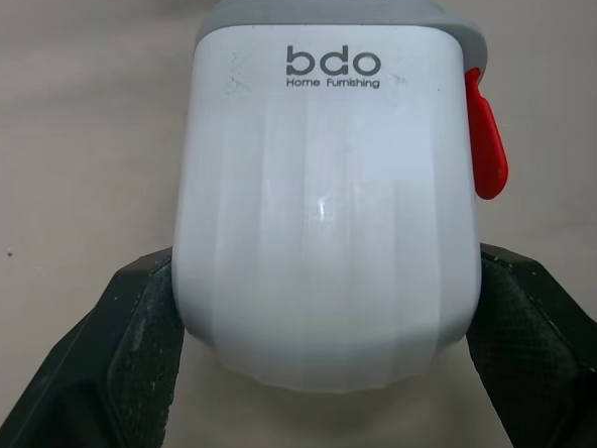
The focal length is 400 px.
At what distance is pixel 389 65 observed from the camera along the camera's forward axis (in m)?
0.082

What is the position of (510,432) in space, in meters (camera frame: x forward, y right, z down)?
(0.073, 0.040, 0.039)

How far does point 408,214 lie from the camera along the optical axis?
7.2cm

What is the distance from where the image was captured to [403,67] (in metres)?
0.082

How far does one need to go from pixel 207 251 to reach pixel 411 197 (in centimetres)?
3.9

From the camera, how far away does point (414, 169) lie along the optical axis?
0.075 meters

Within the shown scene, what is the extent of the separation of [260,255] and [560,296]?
5.2cm

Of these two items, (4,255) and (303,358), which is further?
(4,255)

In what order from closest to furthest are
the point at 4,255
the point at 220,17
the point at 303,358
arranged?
the point at 303,358, the point at 220,17, the point at 4,255

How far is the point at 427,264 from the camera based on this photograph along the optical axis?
6.9 cm

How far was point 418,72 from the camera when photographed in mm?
82

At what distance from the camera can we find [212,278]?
0.071 meters

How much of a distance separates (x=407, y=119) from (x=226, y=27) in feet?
0.146

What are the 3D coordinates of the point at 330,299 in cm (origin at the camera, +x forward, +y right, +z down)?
(6.8, 0.5, 1.3)

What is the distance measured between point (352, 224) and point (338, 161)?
1.3 centimetres

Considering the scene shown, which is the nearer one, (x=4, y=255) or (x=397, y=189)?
(x=397, y=189)

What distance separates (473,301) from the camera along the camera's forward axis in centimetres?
7.1

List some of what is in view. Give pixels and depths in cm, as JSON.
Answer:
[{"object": "case", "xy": [326, 209], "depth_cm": 7.2}, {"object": "red latch", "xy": [485, 137], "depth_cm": 9.1}]
